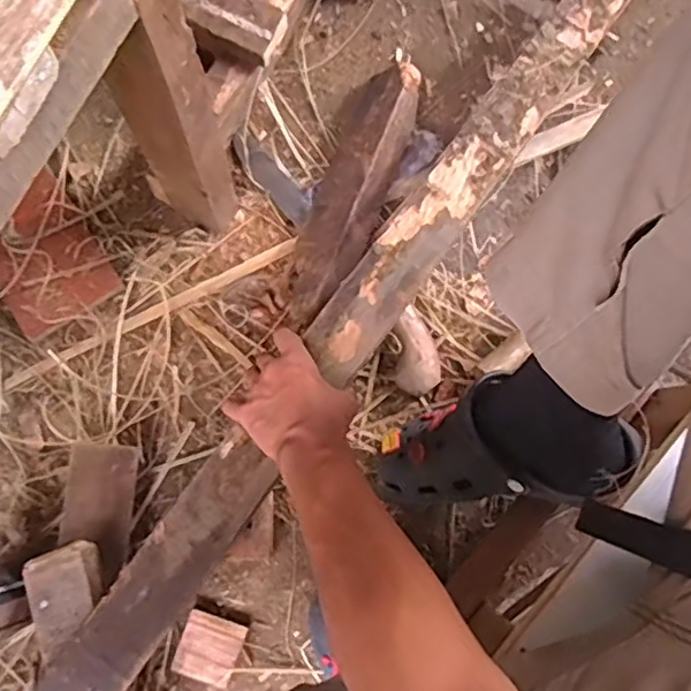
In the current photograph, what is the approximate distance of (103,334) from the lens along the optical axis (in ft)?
2.39

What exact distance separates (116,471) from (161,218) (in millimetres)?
282

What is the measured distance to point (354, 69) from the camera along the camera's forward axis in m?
0.80

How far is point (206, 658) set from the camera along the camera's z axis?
0.65 metres

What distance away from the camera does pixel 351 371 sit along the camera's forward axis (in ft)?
2.02

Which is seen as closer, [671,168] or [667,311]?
[671,168]

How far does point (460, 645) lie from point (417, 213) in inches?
16.50

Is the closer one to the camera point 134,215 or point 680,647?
point 680,647

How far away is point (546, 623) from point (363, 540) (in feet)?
0.55

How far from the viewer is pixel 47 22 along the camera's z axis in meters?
0.30

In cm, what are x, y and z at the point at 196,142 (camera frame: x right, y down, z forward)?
(-11.9, -16.3, 54.4)

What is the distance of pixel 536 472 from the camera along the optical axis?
1.851ft

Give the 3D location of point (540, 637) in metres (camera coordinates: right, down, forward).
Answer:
(0.135, 0.202, 0.471)

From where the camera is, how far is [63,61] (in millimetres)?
337

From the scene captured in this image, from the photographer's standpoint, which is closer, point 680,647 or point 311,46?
point 680,647

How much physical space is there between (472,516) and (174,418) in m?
0.33

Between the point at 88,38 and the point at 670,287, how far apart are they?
364 millimetres

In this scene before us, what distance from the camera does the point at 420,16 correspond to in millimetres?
816

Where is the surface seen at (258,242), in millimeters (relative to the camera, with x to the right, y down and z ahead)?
(-97, -116, 762)

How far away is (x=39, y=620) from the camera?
0.58m

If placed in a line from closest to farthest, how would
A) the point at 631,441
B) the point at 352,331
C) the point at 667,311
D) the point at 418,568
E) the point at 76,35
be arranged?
the point at 76,35 < the point at 418,568 < the point at 667,311 < the point at 631,441 < the point at 352,331

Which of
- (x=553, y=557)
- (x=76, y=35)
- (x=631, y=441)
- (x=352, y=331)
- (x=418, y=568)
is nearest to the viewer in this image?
(x=76, y=35)

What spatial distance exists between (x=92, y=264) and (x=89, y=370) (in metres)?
0.11
